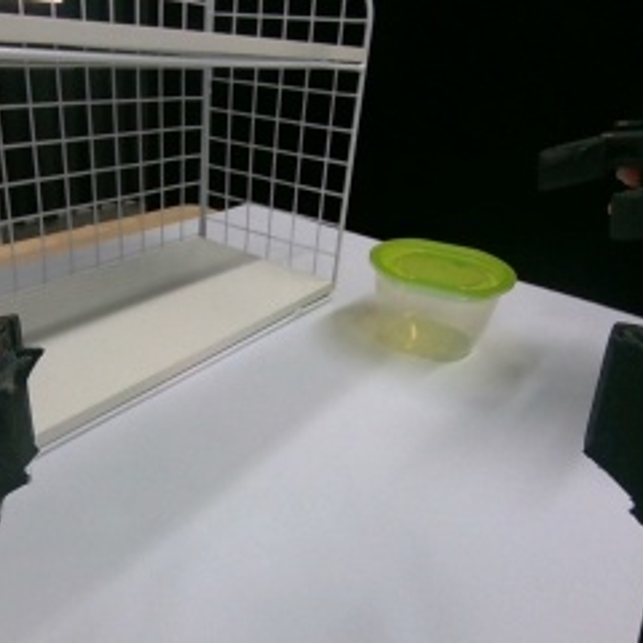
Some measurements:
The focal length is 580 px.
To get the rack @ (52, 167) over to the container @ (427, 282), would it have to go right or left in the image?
Right

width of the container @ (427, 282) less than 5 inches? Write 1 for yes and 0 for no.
1

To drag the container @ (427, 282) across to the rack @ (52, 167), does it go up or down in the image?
Up

